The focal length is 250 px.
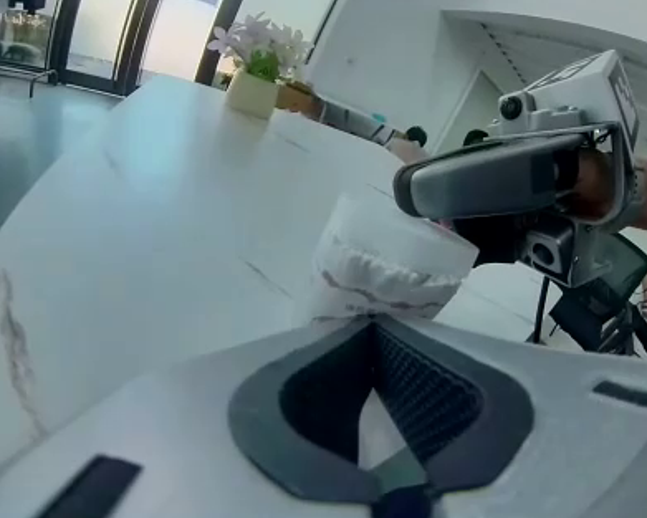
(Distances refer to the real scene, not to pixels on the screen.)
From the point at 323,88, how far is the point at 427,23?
5.311 ft

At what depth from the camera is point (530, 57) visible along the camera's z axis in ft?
6.641

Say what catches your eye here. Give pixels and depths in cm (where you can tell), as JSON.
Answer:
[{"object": "cotton swab container", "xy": [389, 260]}, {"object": "white marble table", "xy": [149, 204], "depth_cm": 17.6}]

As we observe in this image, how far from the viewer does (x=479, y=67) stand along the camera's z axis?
8.410ft

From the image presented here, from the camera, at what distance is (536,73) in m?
2.299

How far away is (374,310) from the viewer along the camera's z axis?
112mm

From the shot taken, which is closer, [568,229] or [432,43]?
[568,229]

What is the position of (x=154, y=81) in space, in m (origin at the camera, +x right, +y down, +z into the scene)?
(-0.356, -0.323, 0.381)

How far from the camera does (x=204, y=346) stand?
12.5 centimetres

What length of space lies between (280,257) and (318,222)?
0.075 m

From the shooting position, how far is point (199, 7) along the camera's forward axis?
5.143 ft

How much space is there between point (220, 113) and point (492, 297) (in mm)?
517

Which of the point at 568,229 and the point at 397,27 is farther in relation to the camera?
the point at 397,27

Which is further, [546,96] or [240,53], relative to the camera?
[240,53]

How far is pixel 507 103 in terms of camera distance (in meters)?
0.123

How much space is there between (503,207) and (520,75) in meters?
5.213

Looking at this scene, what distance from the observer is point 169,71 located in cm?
195.5

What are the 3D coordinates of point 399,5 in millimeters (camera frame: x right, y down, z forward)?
(760, -2783, 1779)
